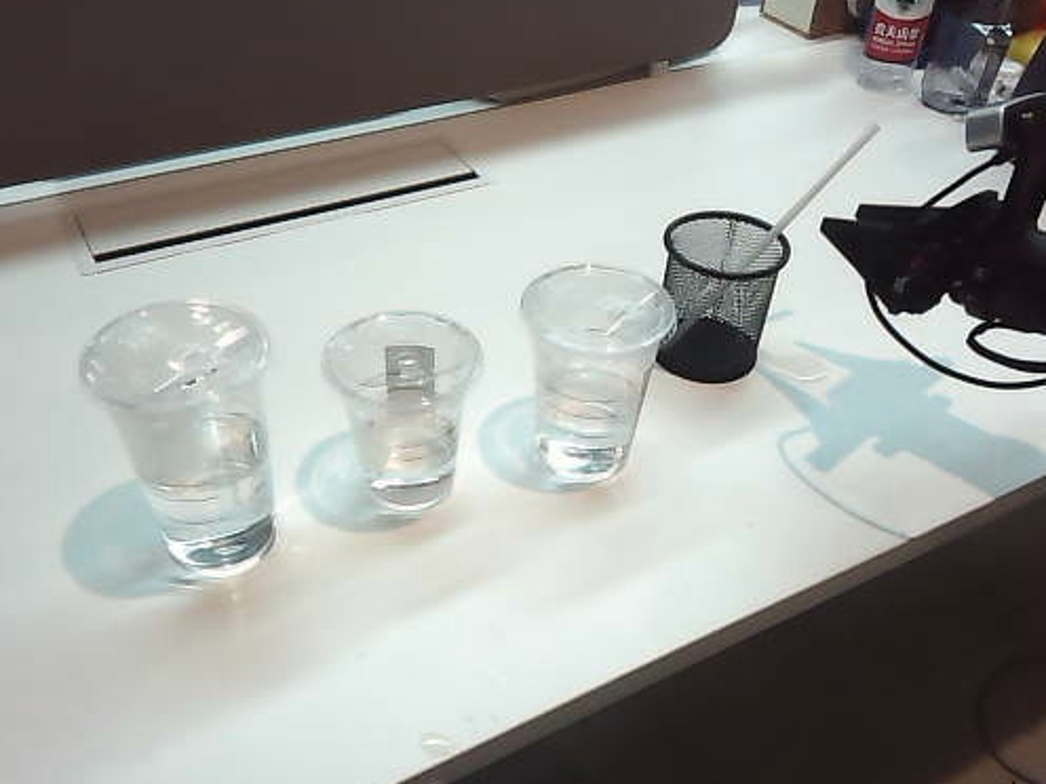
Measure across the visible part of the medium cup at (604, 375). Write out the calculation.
True span ~ 13.9 cm
Edge pixels: (593, 267), (615, 472)
Span in the image = sqrt((615 - 593)**2 + (472 - 267)**2) = 206 px
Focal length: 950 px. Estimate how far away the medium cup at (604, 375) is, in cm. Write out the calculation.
Distance from the camera = focal length * true span / span in the image = 950 * 13.9 / 206 = 64.1 cm
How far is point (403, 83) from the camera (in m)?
1.019
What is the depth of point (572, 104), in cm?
111.6
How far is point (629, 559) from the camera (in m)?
0.604
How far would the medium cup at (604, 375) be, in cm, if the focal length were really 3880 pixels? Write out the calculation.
Distance from the camera = focal length * true span / span in the image = 3880 * 13.9 / 206 = 261.8 cm
